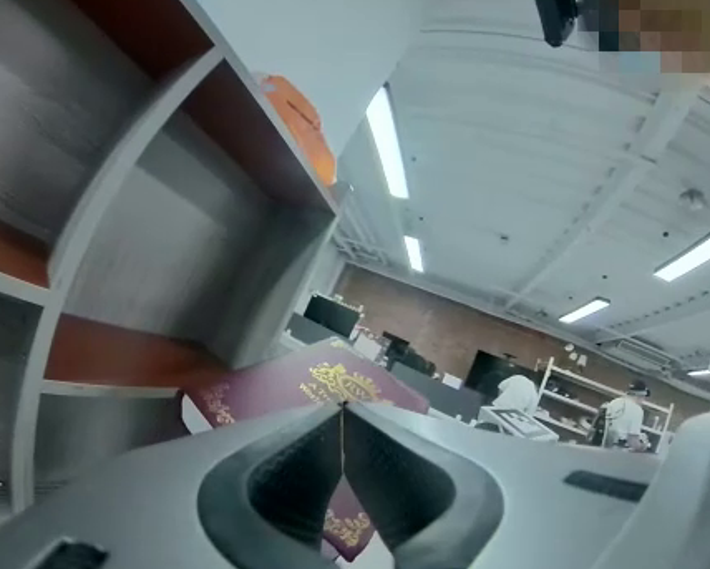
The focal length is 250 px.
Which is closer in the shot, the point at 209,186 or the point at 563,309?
the point at 209,186

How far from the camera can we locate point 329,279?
5.638 meters

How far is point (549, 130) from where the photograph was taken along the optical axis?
1.478 meters

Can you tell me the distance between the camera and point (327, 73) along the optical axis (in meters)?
0.403

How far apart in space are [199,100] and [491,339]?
583.3 cm

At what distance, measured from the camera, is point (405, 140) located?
7.658 feet

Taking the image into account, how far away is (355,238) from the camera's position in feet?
16.575

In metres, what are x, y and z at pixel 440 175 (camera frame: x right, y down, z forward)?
(0.967, -1.226, 2.602)

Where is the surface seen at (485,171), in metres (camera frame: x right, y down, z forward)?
(1.326, -1.134, 2.249)

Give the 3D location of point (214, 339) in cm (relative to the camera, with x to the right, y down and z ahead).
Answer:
(-22.3, 8.9, 36.3)

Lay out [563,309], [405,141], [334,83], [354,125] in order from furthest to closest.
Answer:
[563,309]
[405,141]
[354,125]
[334,83]

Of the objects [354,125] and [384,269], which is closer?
[354,125]

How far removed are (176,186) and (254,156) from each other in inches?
4.13

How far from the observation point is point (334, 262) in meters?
5.645

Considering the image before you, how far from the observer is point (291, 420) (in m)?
0.089

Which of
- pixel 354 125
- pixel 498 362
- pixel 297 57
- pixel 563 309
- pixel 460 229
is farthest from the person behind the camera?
pixel 498 362

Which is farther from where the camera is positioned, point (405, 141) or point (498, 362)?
point (498, 362)

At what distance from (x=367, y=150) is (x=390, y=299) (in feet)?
12.050

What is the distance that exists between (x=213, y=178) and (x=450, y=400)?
2.547 m

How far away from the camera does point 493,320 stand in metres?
5.045

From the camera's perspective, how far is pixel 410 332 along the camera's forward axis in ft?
17.835

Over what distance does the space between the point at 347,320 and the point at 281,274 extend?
2.277 m

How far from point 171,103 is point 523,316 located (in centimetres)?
610.6
